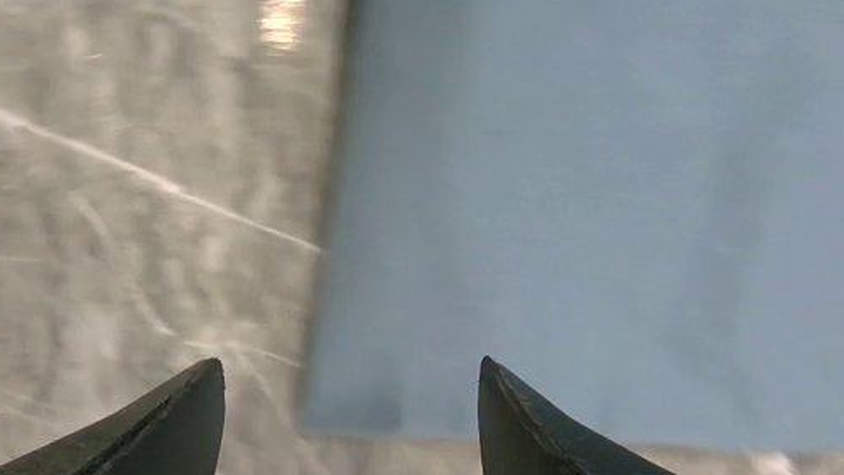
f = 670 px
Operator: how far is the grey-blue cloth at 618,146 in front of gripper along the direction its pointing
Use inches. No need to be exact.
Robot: 4 inches.
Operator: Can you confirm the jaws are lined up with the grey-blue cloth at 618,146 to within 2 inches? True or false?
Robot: False.
